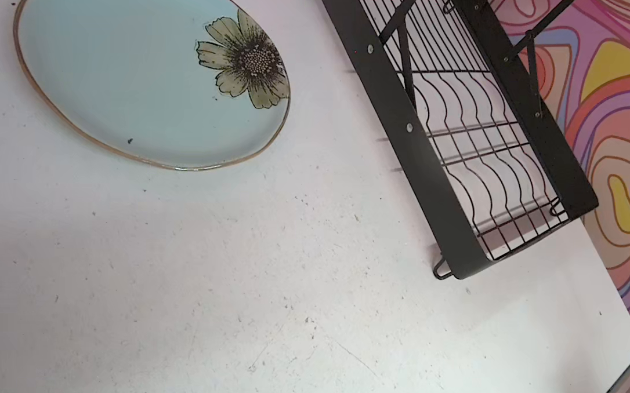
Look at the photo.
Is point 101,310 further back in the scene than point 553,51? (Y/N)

N

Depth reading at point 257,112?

39.2 cm

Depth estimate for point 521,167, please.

51.5 cm

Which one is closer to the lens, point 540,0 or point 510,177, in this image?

point 510,177

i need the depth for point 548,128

51.9 cm

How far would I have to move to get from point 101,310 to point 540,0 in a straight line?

77.1 cm

